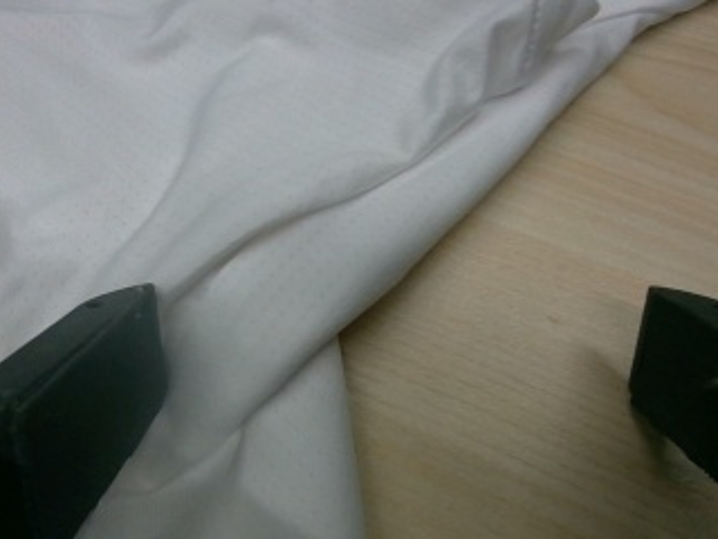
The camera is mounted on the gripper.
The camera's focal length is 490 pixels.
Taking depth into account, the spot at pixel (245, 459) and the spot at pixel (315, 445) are 0.5 in apart.
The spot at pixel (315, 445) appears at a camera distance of 3.3 in.
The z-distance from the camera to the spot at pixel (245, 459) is 3.3 in.
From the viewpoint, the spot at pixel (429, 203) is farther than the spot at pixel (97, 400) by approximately 1.2 in.
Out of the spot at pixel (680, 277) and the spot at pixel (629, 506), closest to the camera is the spot at pixel (629, 506).
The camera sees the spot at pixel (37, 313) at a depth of 3.8 in.
